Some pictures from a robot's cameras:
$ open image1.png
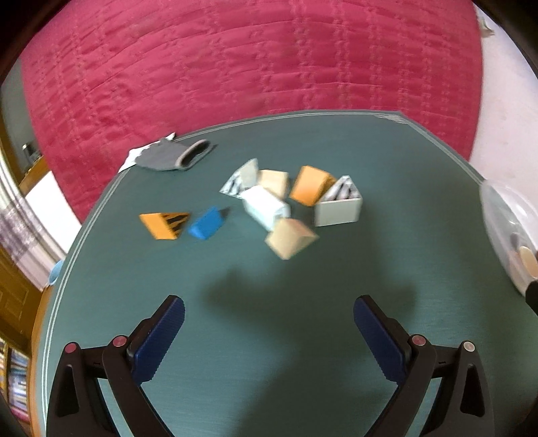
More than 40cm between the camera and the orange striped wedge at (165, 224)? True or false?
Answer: False
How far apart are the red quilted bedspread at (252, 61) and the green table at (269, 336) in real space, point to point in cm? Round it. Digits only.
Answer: 54
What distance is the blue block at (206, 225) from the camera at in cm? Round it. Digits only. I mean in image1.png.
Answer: 20
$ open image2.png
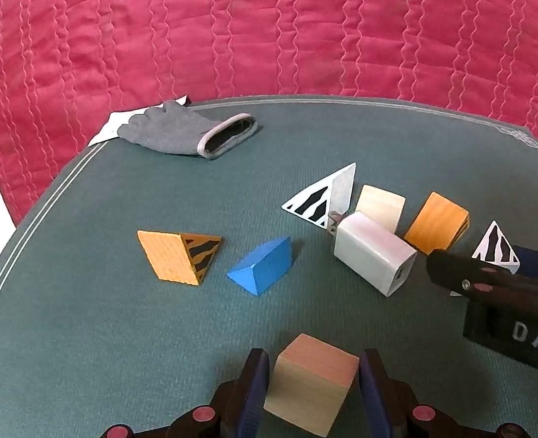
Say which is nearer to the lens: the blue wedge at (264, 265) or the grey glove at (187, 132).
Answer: blue wedge
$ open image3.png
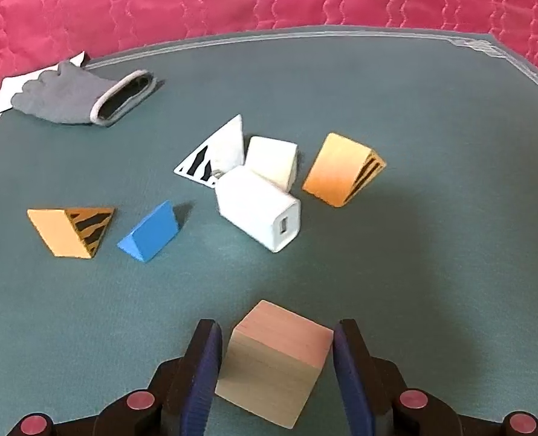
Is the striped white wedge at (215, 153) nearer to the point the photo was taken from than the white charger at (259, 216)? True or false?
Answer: False
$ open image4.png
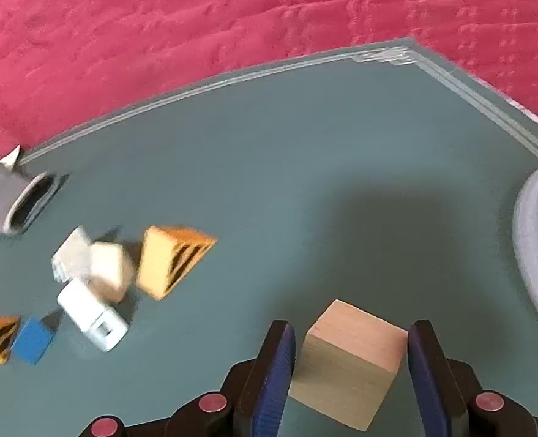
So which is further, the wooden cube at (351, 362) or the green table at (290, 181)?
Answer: green table
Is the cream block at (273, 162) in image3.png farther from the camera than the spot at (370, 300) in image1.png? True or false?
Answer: True
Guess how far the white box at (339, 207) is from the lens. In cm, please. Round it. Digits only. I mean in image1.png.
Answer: 18
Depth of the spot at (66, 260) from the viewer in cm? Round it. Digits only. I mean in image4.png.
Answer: 25
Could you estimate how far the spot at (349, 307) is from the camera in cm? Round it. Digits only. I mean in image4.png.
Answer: 12
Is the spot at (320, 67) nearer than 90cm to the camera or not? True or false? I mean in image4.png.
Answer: True
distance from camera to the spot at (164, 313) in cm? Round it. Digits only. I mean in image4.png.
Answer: 24
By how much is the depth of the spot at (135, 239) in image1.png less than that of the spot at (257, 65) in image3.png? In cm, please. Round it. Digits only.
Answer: 16
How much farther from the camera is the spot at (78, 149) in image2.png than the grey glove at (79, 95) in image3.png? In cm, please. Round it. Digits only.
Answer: 17
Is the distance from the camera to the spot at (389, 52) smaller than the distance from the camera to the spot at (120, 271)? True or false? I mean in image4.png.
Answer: False
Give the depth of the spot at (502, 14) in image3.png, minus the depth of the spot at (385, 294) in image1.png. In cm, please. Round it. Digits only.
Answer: 34
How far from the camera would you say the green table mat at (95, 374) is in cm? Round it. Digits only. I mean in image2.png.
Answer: 13
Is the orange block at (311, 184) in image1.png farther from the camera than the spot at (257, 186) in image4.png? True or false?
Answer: False
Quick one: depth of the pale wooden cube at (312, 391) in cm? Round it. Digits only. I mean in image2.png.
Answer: 10
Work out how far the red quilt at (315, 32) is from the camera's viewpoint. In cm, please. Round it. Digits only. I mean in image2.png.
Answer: 41
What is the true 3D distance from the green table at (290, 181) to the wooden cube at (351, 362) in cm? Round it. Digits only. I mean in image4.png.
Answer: 21
